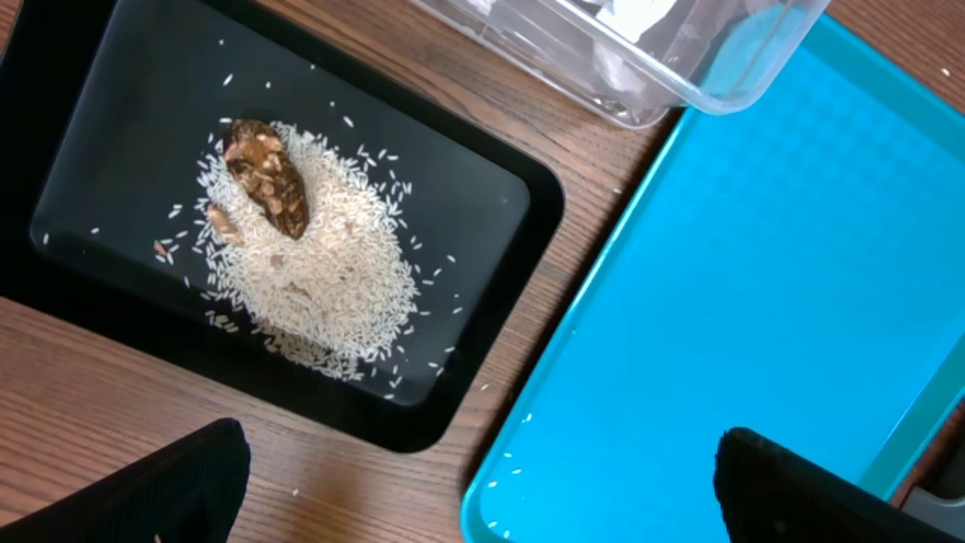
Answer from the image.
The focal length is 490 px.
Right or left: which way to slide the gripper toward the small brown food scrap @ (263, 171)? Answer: left
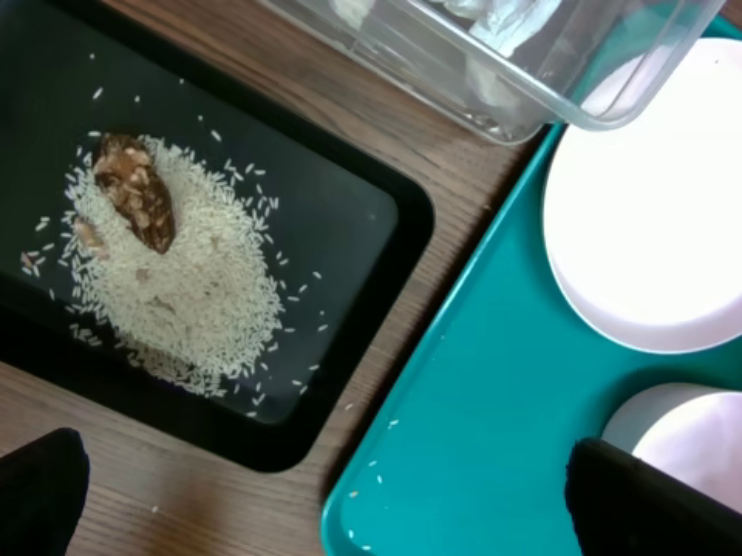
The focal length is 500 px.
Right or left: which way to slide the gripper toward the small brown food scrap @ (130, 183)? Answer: left
